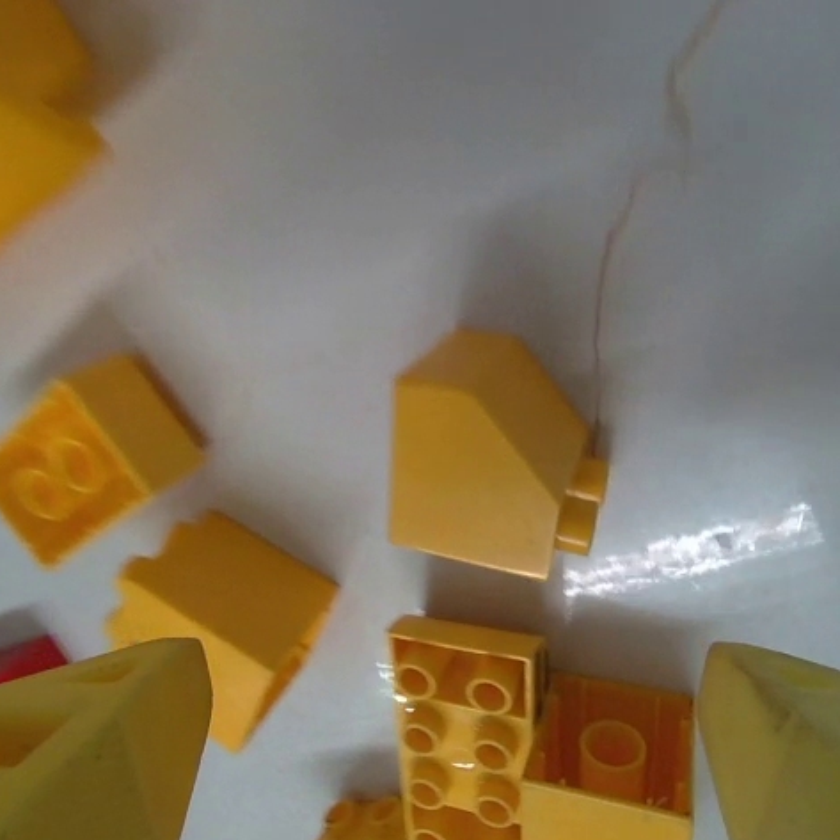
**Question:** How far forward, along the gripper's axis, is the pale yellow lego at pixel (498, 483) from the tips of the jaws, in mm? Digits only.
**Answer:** 26

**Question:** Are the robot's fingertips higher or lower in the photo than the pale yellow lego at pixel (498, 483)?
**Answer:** lower

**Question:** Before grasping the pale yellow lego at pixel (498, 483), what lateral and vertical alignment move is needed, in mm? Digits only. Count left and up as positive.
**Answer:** [-7, 14]

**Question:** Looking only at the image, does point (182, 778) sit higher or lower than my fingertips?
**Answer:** lower

